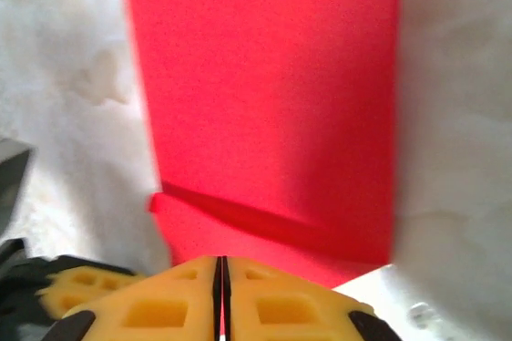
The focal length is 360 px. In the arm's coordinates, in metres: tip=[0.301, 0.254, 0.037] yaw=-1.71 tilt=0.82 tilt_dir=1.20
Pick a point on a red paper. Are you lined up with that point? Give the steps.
Red paper: pixel (263, 15)
Where the gripper would land if lowered vertically: (283, 235)
Error right in the image ≈ -0.009 m
Error up in the image ≈ 0.064 m
Image right, in the arm's axes = (cos(yaw), sin(yaw)) = (cos(-1.71), sin(-1.71)) = (-0.139, -0.990)
Image up, in the arm's axes = (-sin(yaw), cos(yaw)) = (0.990, -0.139)
Move = error right × image right + error up × image up = -0.009 × (-0.139, -0.990) + 0.064 × (0.990, -0.139) = (0.065, 0.000) m
New position = tip + move = (0.301, 0.254) + (0.065, 0.000) = (0.366, 0.254) m
Length of the move = √(0.065² + 0.000²) = 0.065 m
Lined up (within 0.02 m)? 0.065 ≥ 0.02, so no
